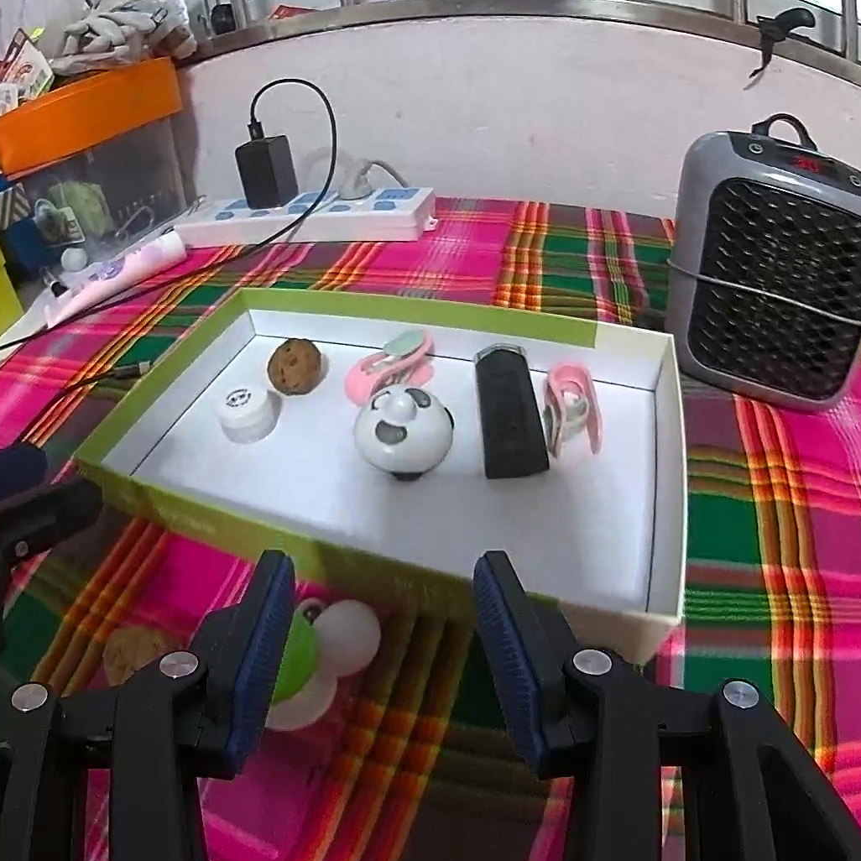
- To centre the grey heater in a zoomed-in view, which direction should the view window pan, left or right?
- Right.
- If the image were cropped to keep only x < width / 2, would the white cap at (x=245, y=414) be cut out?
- No.
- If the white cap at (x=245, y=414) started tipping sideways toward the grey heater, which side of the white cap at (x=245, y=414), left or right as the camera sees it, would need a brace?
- Right.
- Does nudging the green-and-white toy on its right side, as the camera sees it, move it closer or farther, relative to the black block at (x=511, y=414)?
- Farther.
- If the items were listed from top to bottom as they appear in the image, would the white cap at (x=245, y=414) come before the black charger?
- No.
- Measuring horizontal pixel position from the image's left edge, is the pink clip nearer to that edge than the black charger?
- No.
